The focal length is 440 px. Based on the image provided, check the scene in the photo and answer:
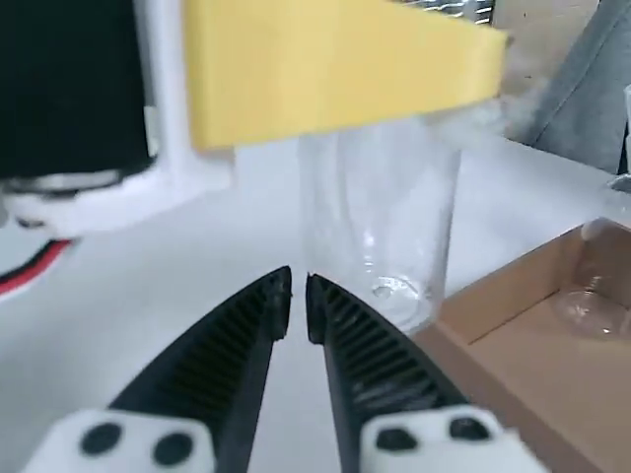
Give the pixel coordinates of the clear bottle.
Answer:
(380, 216)

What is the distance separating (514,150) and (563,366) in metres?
0.373

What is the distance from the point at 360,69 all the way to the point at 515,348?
0.822 feet

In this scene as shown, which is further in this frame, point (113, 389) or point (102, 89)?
point (113, 389)

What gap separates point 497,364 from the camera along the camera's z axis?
0.880 ft

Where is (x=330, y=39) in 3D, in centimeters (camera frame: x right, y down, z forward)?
(0.1, -3.2, 7.3)

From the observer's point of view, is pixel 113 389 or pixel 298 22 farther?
pixel 113 389

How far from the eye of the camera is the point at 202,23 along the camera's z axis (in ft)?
0.203

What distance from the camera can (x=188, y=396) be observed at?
0.287ft

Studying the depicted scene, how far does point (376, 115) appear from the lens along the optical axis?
8.3cm

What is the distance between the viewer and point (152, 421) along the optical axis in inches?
3.03

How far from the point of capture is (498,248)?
0.384m

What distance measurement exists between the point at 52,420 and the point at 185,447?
242 mm

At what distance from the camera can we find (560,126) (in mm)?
464

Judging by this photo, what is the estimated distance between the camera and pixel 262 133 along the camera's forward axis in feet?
0.235

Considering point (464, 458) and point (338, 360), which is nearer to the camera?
point (464, 458)

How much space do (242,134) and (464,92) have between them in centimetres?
5.3

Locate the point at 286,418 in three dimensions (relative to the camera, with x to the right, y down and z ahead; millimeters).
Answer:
(-22, 103, 252)
